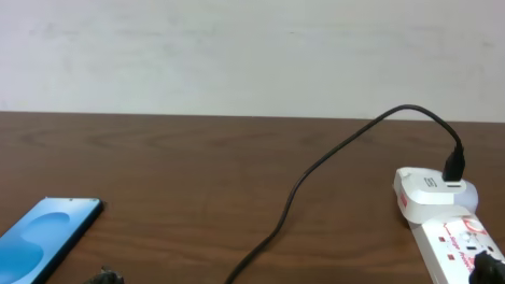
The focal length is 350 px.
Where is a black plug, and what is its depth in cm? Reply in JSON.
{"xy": [454, 165], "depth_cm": 32.9}
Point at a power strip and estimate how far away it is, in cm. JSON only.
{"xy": [438, 202], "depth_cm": 32.3}
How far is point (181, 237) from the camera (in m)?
0.351
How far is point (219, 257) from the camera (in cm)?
32.8
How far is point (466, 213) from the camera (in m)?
0.333
